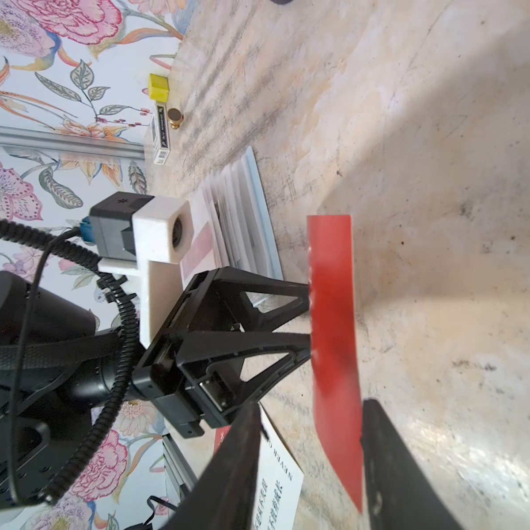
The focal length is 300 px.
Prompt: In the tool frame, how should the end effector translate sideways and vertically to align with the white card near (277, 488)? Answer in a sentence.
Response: Aligning the claw with the white card near (277, 488) in the gripper frame takes 0.034 m to the left and 0.243 m down.

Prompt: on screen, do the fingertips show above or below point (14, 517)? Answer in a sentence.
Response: The fingertips appear above point (14, 517) in the image.

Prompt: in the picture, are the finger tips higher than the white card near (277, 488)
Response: Yes.

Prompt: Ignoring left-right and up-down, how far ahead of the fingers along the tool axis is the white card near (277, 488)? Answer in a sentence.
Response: The axial distance from the jaws to the white card near (277, 488) is 0.106 m.

